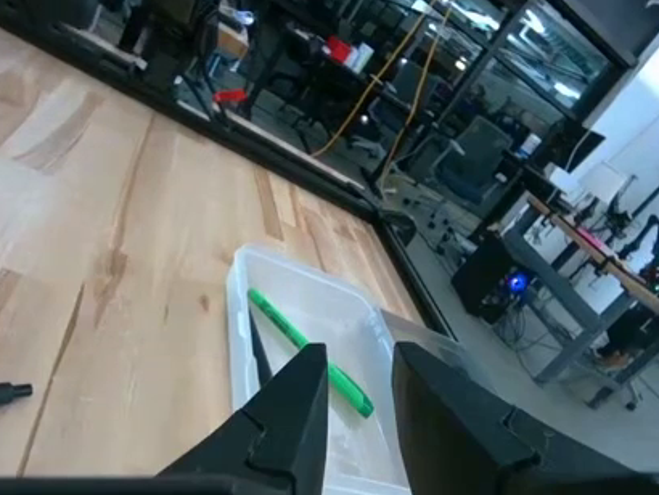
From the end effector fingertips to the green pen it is 27.4 cm.
